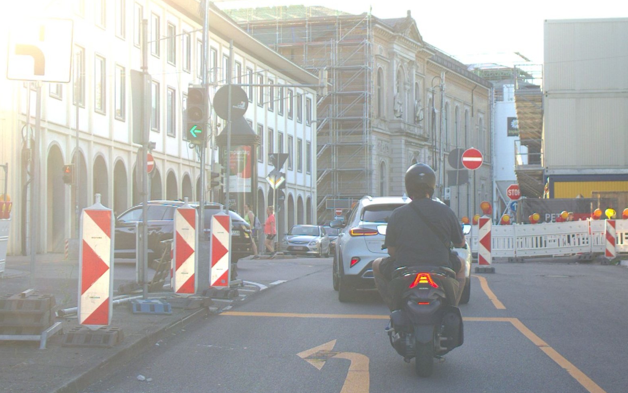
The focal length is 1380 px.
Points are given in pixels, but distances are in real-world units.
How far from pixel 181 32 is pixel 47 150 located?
19.1m

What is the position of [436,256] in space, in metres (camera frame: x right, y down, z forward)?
(0.98, 0.48, 11.02)

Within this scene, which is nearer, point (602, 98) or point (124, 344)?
point (124, 344)

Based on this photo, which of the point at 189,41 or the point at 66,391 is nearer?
the point at 66,391

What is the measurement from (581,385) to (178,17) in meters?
51.4

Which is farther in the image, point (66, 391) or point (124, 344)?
point (124, 344)

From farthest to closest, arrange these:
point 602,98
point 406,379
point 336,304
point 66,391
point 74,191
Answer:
point 602,98 > point 74,191 > point 336,304 > point 406,379 > point 66,391

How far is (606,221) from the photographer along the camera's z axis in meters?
39.5

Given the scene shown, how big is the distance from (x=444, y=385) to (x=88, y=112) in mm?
39177

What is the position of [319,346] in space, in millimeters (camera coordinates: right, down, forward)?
(55, 1449, 13357)

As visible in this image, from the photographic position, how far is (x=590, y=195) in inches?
1907

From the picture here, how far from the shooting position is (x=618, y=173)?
53404 millimetres

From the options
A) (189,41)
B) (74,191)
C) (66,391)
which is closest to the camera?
(66,391)

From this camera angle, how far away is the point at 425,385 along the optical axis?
10739 mm

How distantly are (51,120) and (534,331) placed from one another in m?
31.2

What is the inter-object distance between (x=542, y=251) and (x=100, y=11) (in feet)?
64.0

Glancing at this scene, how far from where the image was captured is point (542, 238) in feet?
131

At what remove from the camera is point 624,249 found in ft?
125

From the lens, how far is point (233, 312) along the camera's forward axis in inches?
670

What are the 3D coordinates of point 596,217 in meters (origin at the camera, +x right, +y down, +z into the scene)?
(8.97, 0.67, 43.71)

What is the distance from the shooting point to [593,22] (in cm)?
5139

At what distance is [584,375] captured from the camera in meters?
11.5

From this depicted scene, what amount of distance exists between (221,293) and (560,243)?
22.1 meters
